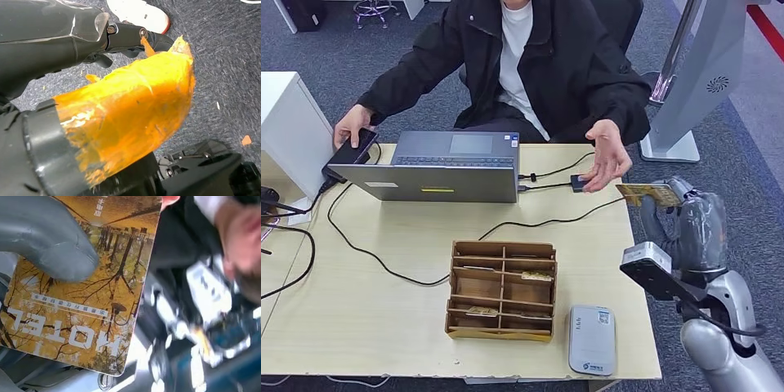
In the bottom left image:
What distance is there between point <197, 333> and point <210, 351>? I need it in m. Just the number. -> 0.17
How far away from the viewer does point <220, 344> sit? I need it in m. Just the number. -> 2.13
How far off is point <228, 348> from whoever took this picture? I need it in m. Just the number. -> 2.11
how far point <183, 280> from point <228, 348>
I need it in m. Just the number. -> 0.58
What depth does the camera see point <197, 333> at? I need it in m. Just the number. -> 2.10
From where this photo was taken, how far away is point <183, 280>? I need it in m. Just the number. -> 2.03
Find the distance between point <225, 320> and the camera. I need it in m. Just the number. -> 2.18
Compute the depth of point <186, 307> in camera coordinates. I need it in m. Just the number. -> 2.07
